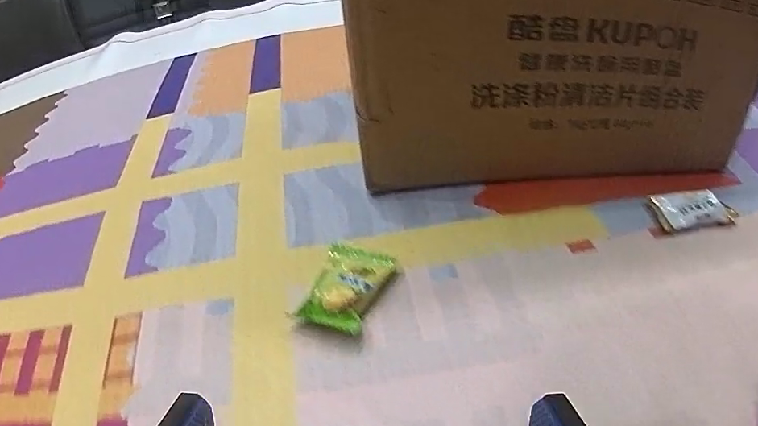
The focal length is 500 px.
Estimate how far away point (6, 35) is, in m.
0.569
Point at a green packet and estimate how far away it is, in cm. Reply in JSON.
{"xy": [347, 290], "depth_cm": 19.9}
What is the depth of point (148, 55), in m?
0.474
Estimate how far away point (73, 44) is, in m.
0.614
